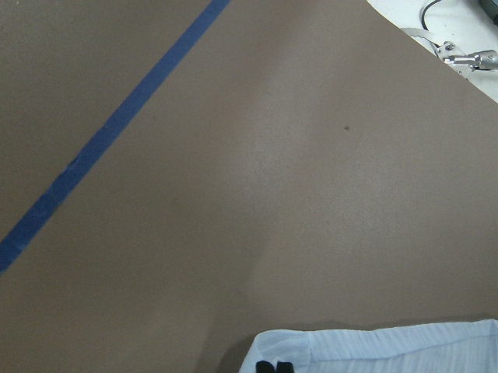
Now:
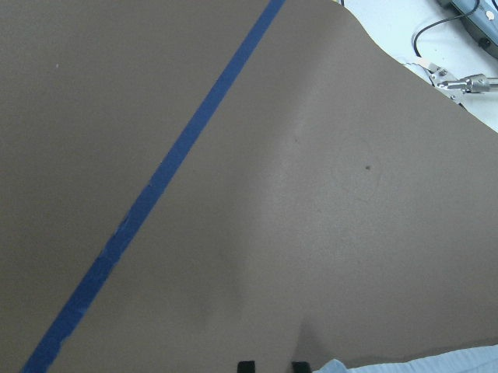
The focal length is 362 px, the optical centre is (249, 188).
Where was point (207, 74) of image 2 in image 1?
[177, 21]
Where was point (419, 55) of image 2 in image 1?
[426, 29]
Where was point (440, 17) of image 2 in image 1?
out of view
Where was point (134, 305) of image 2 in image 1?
[76, 245]
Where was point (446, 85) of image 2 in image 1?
[452, 60]
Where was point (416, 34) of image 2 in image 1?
[425, 7]
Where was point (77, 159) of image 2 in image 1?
[30, 96]
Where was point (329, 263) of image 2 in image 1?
[294, 221]
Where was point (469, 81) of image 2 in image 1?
[478, 57]
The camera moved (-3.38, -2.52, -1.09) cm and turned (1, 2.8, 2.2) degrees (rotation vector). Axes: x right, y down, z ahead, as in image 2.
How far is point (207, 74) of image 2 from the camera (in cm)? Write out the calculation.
In image 1: (177, 21)
Lens distortion: small
With the camera's turn undone = (177, 21) rotated by (-1, -2.8, -2.2) degrees = (153, 30)
Disparity in x = 153 − 207 = -54 px
Pixels from centre = 153 − 249 = -96 px
Depth = (focal length × move right − pixels from centre × move ahead) ÷ disparity = (362 × (-3.38) − (-96) × (-1.09)) ÷ (-54) = (-1223.56 − 104.64) ÷ (-54) = -1328.2 ÷ (-54) = 24.6 cm
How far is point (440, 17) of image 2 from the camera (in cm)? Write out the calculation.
In image 1: out of view, so can't triangulate
Depth by eye ≈ 54.3 cm
